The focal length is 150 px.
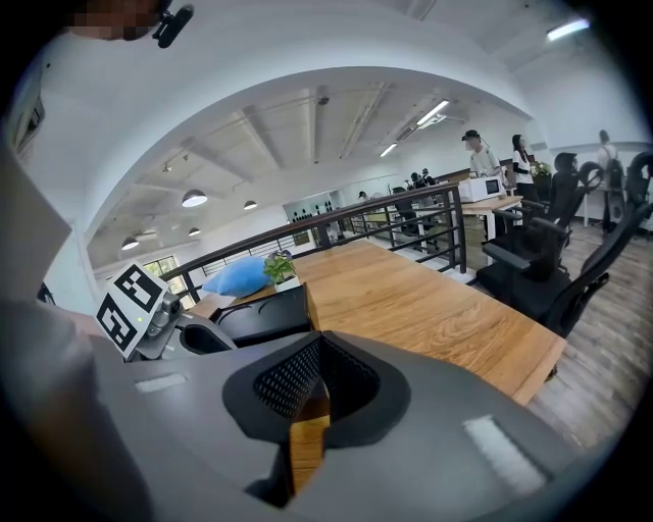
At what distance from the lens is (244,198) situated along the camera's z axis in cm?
521.4

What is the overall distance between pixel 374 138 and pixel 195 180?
20.661 ft

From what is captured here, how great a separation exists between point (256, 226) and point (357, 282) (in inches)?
223.90

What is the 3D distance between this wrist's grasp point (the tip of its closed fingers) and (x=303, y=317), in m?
0.147

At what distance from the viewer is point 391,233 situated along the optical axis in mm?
2817

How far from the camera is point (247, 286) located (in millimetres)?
516

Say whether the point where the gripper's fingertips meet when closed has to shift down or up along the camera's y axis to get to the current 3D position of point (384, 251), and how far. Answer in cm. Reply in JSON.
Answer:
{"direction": "up", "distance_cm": 8.1}

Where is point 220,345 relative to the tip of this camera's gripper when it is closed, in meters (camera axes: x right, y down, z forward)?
(-0.145, 0.074, 0.075)

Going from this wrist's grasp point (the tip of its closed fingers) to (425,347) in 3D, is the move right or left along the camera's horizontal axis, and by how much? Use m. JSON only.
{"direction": "right", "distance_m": 0.159}

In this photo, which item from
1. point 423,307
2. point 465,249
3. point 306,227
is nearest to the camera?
point 423,307

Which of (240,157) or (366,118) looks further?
(240,157)

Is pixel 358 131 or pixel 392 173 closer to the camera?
pixel 358 131

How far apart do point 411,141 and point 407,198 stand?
18.463 ft

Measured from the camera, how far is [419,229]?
79.69 inches

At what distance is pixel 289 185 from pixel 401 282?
591.5 centimetres

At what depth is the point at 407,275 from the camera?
1.323 feet

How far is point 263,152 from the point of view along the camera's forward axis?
4.097 m

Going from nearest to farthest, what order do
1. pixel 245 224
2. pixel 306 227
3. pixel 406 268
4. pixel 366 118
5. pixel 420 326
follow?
pixel 420 326, pixel 406 268, pixel 306 227, pixel 366 118, pixel 245 224

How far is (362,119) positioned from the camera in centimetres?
333.2

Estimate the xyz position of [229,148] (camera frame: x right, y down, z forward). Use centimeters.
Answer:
(-264.5, -299.9, 329.6)

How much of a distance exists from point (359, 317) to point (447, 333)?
0.168 meters

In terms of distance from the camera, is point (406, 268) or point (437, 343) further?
point (406, 268)

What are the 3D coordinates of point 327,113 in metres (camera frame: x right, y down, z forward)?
(0.035, -3.670, 3.084)

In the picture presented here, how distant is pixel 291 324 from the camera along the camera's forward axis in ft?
0.766

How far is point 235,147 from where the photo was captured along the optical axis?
3355 mm

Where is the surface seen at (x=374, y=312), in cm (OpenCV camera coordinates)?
(10.5, 11.7, 30.9)

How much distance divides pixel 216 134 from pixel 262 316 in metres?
4.447
